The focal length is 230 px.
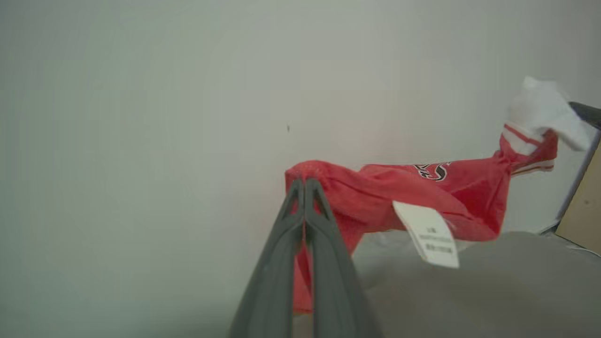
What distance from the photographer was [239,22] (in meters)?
0.272

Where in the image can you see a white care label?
(429, 235)

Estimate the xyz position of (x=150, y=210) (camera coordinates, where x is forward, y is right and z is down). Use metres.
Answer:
(0.296, -0.192, 0.062)

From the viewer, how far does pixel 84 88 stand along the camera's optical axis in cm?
23.3

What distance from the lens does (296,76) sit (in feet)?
1.038

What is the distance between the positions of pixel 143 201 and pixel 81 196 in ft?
0.214

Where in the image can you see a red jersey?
(413, 202)

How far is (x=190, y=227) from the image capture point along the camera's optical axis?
32.4cm

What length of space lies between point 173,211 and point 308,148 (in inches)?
8.19

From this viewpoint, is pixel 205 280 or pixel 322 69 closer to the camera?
pixel 322 69

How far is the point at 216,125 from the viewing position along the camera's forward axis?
295mm

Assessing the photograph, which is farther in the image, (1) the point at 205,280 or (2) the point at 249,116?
(1) the point at 205,280

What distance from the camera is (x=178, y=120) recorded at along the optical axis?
0.910 ft

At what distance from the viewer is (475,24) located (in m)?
0.408

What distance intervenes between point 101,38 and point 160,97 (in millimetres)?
77

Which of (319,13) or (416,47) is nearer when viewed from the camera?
(319,13)

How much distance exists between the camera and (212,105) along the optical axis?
28.7cm

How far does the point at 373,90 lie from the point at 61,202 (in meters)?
0.440

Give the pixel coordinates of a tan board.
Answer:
[585, 206]

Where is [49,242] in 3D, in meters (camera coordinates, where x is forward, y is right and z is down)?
(0.262, -0.301, 0.097)
